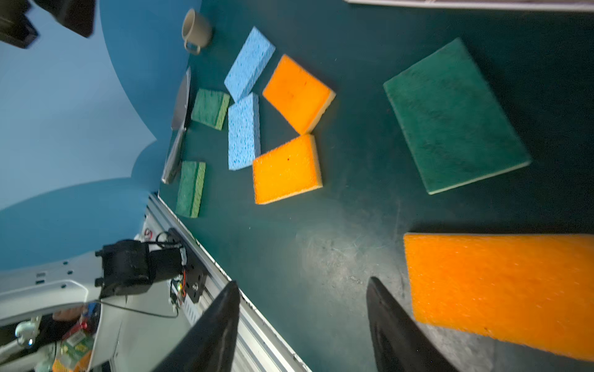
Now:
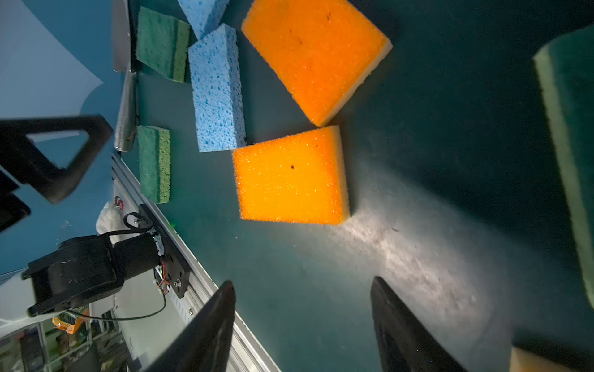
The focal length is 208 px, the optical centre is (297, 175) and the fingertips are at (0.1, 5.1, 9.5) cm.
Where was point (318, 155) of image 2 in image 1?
[303, 149]
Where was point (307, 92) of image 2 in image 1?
[296, 118]
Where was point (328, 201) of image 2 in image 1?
[309, 174]
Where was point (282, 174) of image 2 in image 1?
[282, 165]
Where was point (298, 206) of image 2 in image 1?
[292, 182]
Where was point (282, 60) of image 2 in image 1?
[283, 106]
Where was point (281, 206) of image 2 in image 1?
[281, 186]
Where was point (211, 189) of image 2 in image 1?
[233, 197]
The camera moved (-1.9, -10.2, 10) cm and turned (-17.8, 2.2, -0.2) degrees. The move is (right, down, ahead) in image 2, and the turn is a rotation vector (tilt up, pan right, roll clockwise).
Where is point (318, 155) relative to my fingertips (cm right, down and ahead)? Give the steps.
Match in image 1: (303, 149)
Lens distortion: small
Without the rotation = (303, 149) rotated by (17.8, -2.2, 0.2) degrees = (295, 78)
Disparity in y = 78 - 155 = -77 px
Pixels from centre = 78 - 175 = -97 px
Depth = (focal length × move down - pixels from centre × move ahead) / disparity = (208 × (-10.2) - (-97) × 10) / (-77) = (-2121.6 - (-970)) / (-77) = -1151.6 / (-77) = 15.0 cm
Right of the camera = (x - centre x) × depth / focal length = (318 - 297) × 15.0 / 208 = 1.5 cm
Down from the camera = (y - centre y) × depth / focal length = (155 - 175) × 15.0 / 208 = -1.4 cm
Offset = (right, down, depth) - fingertips = (1.5, -1.4, 15.0) - (0.1, 5.1, 9.5) = (1.4, -6.5, 5.5) cm
Between the fingers? no
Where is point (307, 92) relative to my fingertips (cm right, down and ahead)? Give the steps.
Match in image 1: (296, 118)
Lens distortion: small, but non-square pixels can throw off triangulation
Depth by eye ≈ 15.6 cm
Right of the camera ≈ 0.8 cm
Down from the camera ≈ -5.7 cm
Offset = (right, down, depth) - fingertips = (0.8, -5.7, 15.6) - (0.1, 5.1, 9.5) = (0.7, -10.8, 6.1) cm
Between the fingers? no
